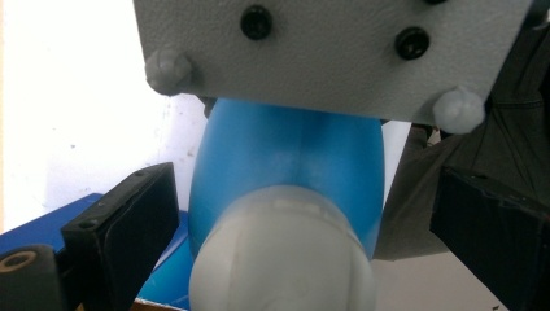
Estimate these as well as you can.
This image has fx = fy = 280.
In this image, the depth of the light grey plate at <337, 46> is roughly 4.8 cm.
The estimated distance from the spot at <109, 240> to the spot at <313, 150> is 6.4 cm.
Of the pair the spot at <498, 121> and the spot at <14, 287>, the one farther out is the spot at <498, 121>.
